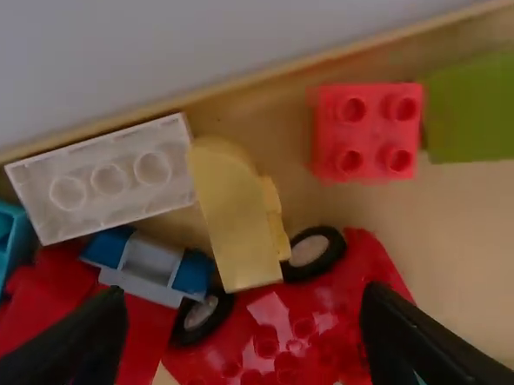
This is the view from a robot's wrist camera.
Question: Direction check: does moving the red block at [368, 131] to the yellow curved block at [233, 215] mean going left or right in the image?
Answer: left

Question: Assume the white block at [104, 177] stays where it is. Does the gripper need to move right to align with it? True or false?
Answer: false

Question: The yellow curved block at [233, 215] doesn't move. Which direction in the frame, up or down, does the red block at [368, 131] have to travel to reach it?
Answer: down

